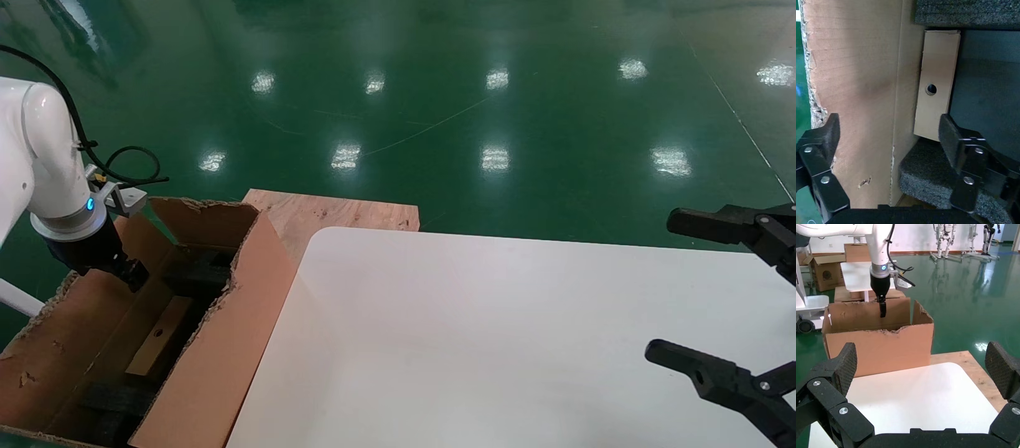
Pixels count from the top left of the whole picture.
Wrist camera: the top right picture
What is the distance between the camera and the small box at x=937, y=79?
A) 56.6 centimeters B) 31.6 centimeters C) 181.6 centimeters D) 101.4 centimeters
B
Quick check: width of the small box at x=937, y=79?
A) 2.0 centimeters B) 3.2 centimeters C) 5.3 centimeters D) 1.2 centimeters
C
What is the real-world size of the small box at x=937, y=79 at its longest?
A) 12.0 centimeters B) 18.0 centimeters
B
